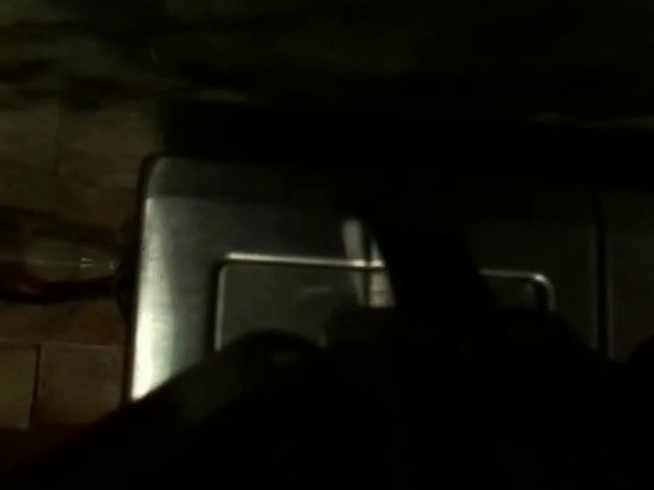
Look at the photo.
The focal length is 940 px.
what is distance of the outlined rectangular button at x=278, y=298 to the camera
0.179 m.

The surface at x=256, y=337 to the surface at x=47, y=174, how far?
0.174 m.

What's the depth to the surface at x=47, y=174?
0.276 m.

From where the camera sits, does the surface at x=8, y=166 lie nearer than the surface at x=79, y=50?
No.

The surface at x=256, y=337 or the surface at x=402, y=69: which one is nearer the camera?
The surface at x=256, y=337.

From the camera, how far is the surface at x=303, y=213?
0.180 m.

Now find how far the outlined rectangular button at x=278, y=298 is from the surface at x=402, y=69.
0.049 m.

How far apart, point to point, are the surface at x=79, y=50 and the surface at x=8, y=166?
0.121 m.

